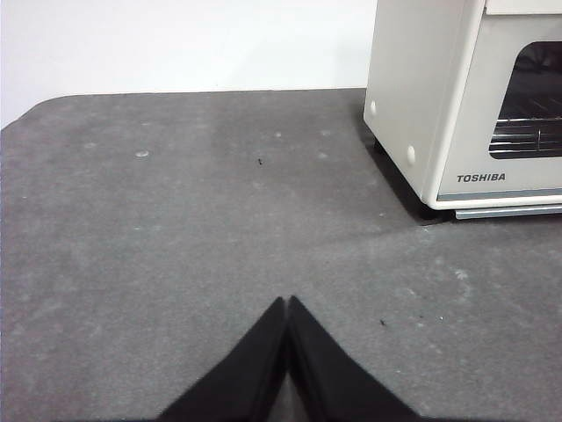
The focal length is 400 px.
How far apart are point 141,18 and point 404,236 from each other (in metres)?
0.55

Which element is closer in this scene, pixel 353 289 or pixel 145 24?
pixel 353 289

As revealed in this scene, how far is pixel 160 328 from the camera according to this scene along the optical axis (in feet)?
0.88

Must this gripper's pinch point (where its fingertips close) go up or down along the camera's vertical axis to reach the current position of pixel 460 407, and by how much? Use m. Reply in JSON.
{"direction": "down", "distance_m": 0.079}

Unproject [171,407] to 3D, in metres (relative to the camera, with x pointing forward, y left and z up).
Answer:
(0.071, 0.021, -0.035)

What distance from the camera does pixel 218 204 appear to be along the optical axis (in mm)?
397

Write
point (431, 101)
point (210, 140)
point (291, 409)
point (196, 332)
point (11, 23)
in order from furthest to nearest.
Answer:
point (11, 23)
point (210, 140)
point (431, 101)
point (196, 332)
point (291, 409)

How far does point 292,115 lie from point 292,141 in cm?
9.6

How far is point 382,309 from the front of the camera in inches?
11.09

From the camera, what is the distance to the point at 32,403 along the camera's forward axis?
0.22 m

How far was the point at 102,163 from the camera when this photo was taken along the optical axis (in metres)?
0.47

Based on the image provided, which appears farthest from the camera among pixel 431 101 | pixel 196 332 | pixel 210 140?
pixel 210 140

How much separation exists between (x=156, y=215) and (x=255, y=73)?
1.352ft

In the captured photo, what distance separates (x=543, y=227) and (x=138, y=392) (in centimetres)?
35.7

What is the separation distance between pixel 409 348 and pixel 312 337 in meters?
0.19

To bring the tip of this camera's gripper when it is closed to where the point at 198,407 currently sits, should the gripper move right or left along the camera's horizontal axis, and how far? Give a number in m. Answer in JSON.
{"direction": "left", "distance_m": 0.017}

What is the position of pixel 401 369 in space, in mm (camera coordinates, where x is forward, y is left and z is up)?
(242, -69, -96)

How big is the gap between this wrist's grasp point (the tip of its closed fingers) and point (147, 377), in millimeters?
158

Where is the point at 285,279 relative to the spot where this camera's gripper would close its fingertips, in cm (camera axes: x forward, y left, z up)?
(18.4, 0.2, -2.3)

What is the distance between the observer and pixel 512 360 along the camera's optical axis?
24.8cm

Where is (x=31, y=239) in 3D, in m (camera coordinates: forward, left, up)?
(0.349, 0.223, -0.024)

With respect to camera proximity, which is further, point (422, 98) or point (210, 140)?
point (210, 140)

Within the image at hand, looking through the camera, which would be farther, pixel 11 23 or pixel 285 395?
pixel 11 23

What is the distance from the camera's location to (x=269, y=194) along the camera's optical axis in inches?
16.30

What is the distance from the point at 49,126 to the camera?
569 mm

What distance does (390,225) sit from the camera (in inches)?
14.45

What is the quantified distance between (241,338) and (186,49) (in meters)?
0.56
